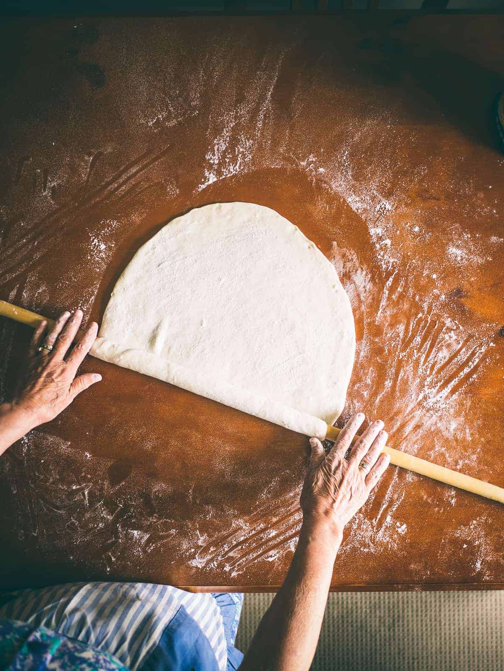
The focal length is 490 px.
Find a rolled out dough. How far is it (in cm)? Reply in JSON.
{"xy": [236, 315], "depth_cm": 67.5}
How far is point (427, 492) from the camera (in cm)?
68.0
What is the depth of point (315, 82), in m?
0.701
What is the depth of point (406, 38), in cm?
70.1
